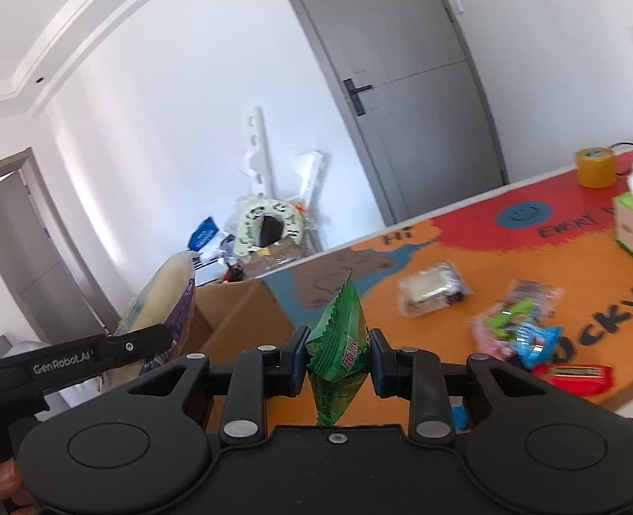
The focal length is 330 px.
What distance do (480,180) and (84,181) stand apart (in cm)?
298.3

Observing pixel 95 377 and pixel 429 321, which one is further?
pixel 429 321

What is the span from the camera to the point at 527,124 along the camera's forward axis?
4.102ft

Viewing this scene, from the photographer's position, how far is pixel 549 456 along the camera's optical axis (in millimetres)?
40

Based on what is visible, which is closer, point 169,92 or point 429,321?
point 429,321

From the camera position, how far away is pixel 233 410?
0.210 ft

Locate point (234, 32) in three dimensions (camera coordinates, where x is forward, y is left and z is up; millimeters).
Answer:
(1628, 523, 1372)

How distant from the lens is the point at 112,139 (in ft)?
6.57

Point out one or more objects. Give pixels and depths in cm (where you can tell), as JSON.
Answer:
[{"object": "red bar", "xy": [573, 377], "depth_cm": 17.5}, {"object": "cake packet", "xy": [165, 305], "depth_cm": 21.6}, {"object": "clear biscuit pack", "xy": [432, 294]}, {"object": "blue packet", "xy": [537, 344], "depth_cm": 22.1}, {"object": "green snack bag", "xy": [339, 340], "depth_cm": 11.9}, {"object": "yellow tape roll", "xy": [595, 166], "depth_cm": 37.6}]

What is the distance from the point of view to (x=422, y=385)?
0.245 feet

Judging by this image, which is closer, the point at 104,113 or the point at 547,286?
the point at 547,286

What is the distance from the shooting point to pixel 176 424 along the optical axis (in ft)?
0.18

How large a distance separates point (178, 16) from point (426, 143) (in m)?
1.83

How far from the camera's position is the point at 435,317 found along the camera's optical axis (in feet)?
1.12

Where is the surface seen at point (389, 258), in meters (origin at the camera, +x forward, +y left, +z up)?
(0.507, -0.114, -0.001)

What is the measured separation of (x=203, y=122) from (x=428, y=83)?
1.41 meters

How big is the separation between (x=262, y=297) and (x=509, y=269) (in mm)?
292

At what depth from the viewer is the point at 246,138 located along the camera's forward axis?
1904 millimetres
